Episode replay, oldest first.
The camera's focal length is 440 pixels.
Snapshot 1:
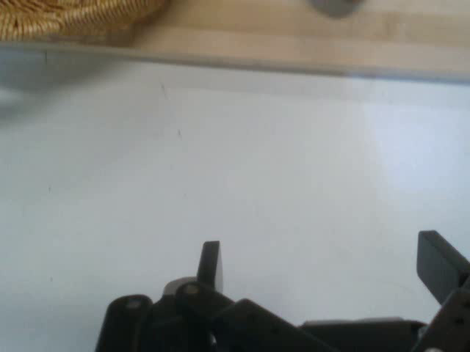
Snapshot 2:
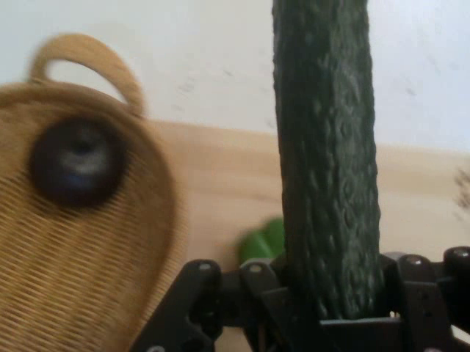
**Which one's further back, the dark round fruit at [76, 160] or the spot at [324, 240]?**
dark round fruit at [76, 160]

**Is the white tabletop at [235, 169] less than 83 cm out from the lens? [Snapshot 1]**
Yep.

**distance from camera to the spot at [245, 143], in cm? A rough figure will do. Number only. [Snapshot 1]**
34

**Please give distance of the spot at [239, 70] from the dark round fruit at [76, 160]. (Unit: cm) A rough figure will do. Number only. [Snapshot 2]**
18

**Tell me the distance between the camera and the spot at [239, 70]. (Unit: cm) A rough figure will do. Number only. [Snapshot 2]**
44

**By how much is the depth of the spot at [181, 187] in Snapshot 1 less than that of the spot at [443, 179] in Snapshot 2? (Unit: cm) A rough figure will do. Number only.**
6

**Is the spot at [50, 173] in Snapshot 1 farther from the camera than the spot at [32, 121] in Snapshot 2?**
Nope.

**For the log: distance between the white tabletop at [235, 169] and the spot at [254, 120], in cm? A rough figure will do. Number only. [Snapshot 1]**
4

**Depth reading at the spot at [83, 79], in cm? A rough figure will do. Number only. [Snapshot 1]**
35

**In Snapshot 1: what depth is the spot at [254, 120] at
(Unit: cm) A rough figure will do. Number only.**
34

